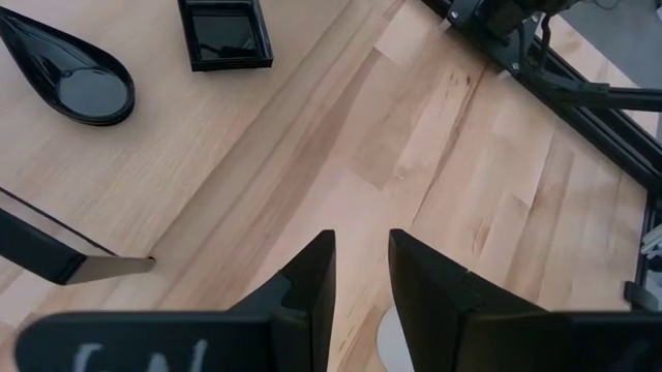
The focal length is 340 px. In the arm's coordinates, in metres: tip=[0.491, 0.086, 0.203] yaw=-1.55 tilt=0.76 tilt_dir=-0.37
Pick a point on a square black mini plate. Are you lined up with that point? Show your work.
Square black mini plate: pixel (229, 42)
Going straight down, the gripper lands at: (265, 285)
Offset right in the picture: about -0.054 m
Offset up in the picture: about 0.180 m
Picture right, in the arm's axes = (cos(yaw), sin(yaw)) = (cos(-1.55), sin(-1.55)) = (0.021, -1.000)
Picture up, in the arm's axes = (-sin(yaw), cos(yaw)) = (1.000, 0.021)
Move = offset right * picture right + offset up * picture up = -0.054 * (0.021, -1.000) + 0.180 * (1.000, 0.021) = (0.179, 0.058) m
New position = tip + move = (0.491, 0.086) + (0.179, 0.058) = (0.670, 0.144) m
Length of the move = sqrt(0.179^2 + 0.058^2) = 0.188 m
Lined up (within 0.02 m)? 0.188 >= 0.02, so no
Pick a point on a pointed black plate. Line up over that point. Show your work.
Pointed black plate: pixel (77, 75)
Going straight down, the gripper lands at: (265, 285)
Offset right in the picture: about -0.146 m
Offset up in the picture: about 0.126 m
Picture right, in the arm's axes = (cos(yaw), sin(yaw)) = (cos(-1.55), sin(-1.55)) = (0.021, -1.000)
Picture up, in the arm's axes = (-sin(yaw), cos(yaw)) = (1.000, 0.021)
Move = offset right * picture right + offset up * picture up = -0.146 * (0.021, -1.000) + 0.126 * (1.000, 0.021) = (0.123, 0.149) m
New position = tip + move = (0.491, 0.086) + (0.123, 0.149) = (0.614, 0.235) m
Length of the move = sqrt(0.123^2 + 0.149^2) = 0.193 m
Lined up before the move (within 0.02 m)? 0.193 >= 0.02, so no
